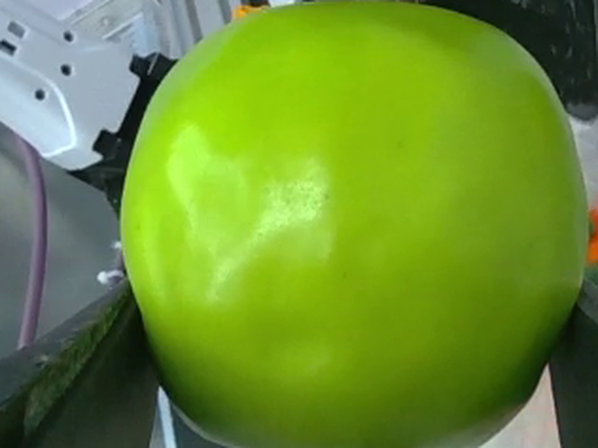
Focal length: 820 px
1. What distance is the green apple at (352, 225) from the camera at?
Approximately 10.3 centimetres.
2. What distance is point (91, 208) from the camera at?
Approximately 64.9 centimetres.
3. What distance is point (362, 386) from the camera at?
Approximately 10.8 centimetres.
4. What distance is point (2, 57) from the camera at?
Approximately 39.8 centimetres.
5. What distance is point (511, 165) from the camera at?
Approximately 10.7 centimetres.
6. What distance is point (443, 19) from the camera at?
Approximately 11.5 centimetres.
